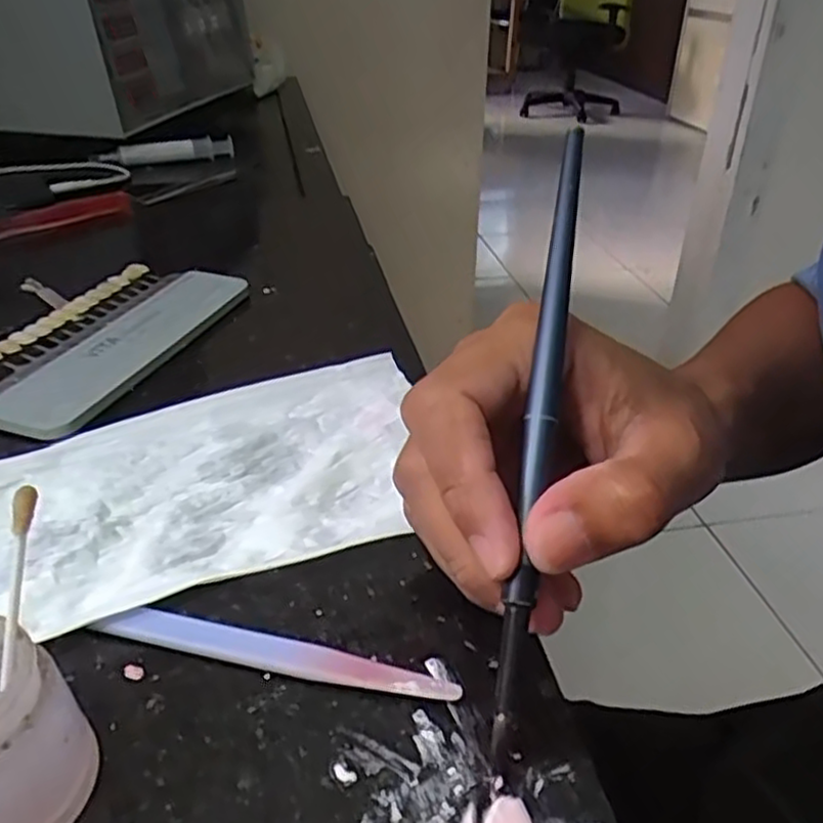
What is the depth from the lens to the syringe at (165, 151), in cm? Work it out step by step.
Opposite edges: (96, 158), (233, 145)
Actual span across the line of sight ~ 12.6 cm
Span in pixels = sqrt((233 - 96)**2 + (158 - 145)**2) = 138 px
Focal length ~ 740 px
Depth = focal length * actual span / span in pixels = 740 * 12.6 / 138 = 67.6 cm
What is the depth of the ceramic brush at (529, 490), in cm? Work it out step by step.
Opposite edges: (575, 128), (499, 793)
Actual span across the line of sight ~ 16.9 cm
Span in pixels = sqrt((575 - 499)**2 + (793 - 128)**2) = 669 px
Depth = focal length * actual span / span in pixels = 740 * 16.9 / 669 = 18.7 cm
